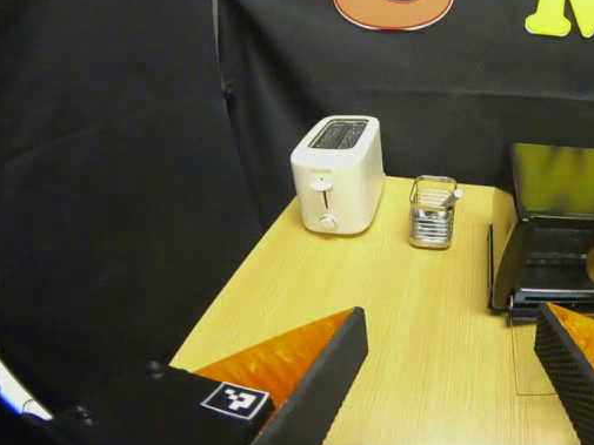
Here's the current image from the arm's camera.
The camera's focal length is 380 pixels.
I want to know how far the wooden table at 419,393 is from point 441,430. I need it in cm. Format: JSON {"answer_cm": 6.0}
Range to the wooden table at 419,393 in cm? Format: JSON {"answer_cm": 38.8}
From where this photo was taken, how far away is the white toaster at 336,174 in cm? Format: JSON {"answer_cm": 59.3}
what is distance of point 441,430 to the camera
I need it in cm. Format: JSON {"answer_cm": 33.9}
depth of point 188,141
I need it in cm. Format: JSON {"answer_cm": 83.4}
When you look at this picture and think about how far things are from the camera, which would you say is nearer, point 159,237 or point 221,308? Format: JSON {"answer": "point 221,308"}
What is the depth value of the metal holder at 432,211 in cm? Format: JSON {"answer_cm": 59.0}
